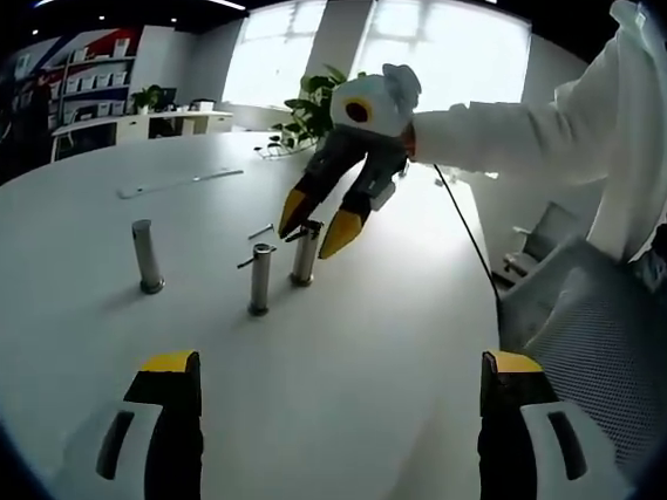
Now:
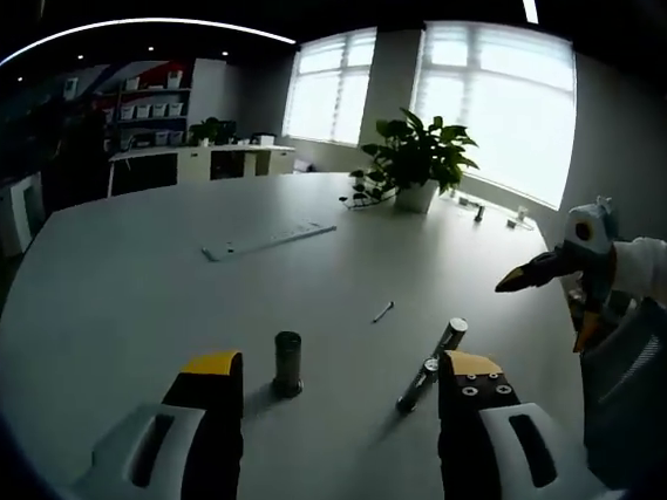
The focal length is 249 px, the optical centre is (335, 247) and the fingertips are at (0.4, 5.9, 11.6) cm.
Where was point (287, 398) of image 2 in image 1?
[150, 295]
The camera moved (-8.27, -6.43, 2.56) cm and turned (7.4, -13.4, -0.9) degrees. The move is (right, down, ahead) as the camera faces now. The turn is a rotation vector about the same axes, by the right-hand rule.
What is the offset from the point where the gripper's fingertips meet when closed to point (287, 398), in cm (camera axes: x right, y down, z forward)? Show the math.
Match in image 1: (150, 295)
Lens distortion: too large to triangulate
Depth by eye ≈ 18.1 cm
Right of the camera ≈ -4.1 cm
Down from the camera ≈ 12.9 cm
From the fingertips = (right, down, depth) − fingertips = (-4.1, 12.9, 18.1) − (0.4, 5.9, 11.6) = (-4.5, 7.0, 6.5) cm
If I closed now, would that point be between the fingertips? no
